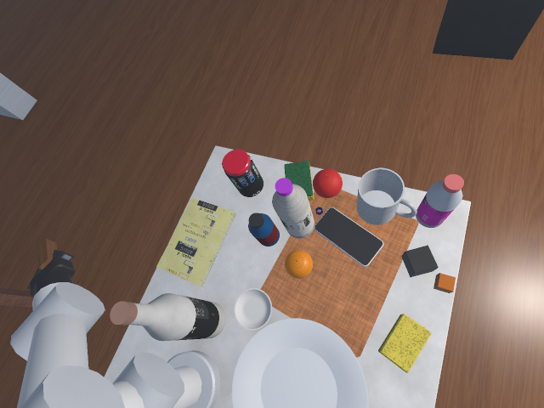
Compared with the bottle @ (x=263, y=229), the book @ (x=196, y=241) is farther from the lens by 0.12 m.
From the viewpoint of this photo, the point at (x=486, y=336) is 1.07 m away.
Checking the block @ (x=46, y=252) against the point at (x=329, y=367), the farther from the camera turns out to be the block @ (x=46, y=252).
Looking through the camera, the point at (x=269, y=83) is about 1.76 m away.
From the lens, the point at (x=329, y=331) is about 0.60 m away.
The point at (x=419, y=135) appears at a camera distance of 1.42 m.
